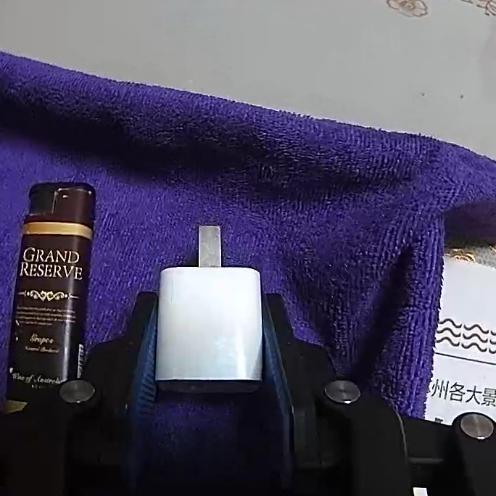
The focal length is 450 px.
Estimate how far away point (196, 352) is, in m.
0.098
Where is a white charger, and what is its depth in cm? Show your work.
Position in the image: (209, 306)
Edge pixels: (158, 303), (261, 303)
Size in the image = 261 - 158 = 103 px
True size: about 2.5 cm
Distance from the camera = focal length * true size / size in the image = 450 * 2.5 / 103 = 10.9 cm
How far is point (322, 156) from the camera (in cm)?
11.9
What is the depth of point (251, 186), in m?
0.135
